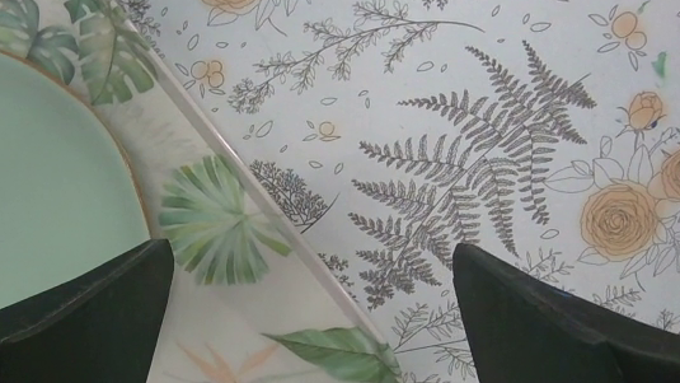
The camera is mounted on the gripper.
The lateral move that lines the hand up with the green plate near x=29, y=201 is 5.7 in left.
Moving straight along its axis, the tool tip reaches the level of the green plate after 3.0 in.
